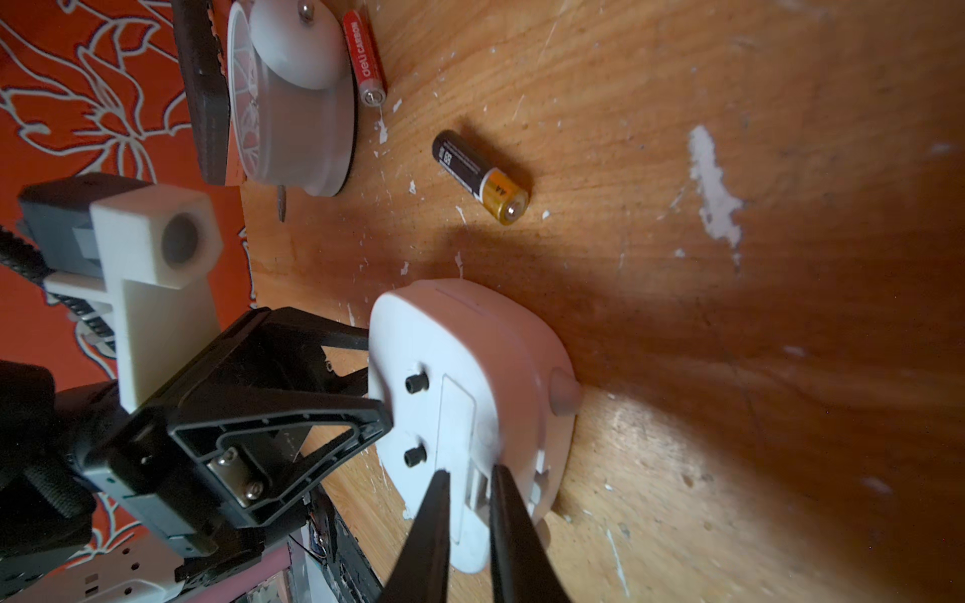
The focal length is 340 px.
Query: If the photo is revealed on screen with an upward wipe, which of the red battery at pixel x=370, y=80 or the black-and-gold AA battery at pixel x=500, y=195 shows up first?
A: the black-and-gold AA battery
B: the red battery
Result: A
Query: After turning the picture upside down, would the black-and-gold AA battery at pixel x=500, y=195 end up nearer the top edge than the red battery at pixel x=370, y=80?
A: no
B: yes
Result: B
